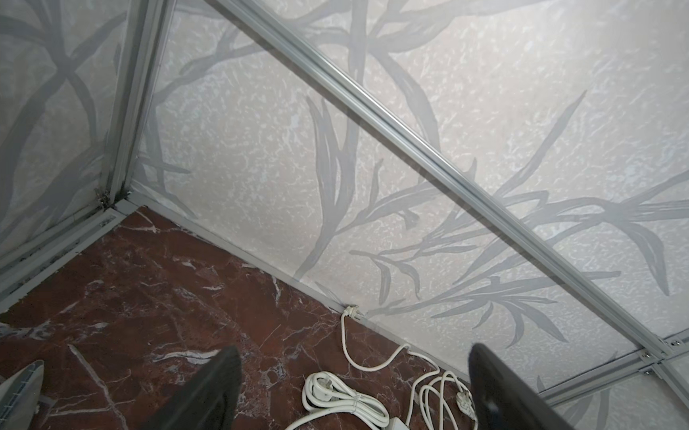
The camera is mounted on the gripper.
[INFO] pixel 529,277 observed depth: 584 millimeters
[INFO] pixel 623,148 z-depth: 425 millimeters
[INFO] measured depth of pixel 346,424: 478 millimeters
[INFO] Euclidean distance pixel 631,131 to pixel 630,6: 176 millimeters
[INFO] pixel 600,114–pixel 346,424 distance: 640 millimeters
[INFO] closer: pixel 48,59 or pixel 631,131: Pixel 48,59
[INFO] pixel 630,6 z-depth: 333 millimeters
